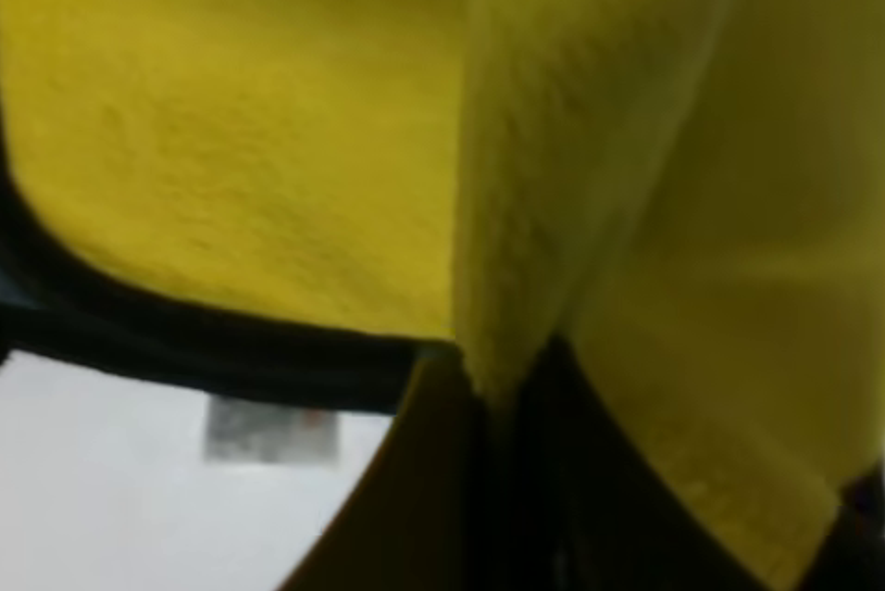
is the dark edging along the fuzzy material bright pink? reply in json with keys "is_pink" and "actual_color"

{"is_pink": false, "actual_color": "black"}

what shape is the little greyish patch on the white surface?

it's roughly a rectangle.

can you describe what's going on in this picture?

it's a blurry close-up of yellow, soft-looking fabric with a black border, hanging in folds on the right. a white surface with a small greyish patch shows at the lower left, and the bottom middle is mostly dark.

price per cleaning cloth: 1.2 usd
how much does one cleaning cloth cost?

one cleaning cloth costs 1.2 usd.

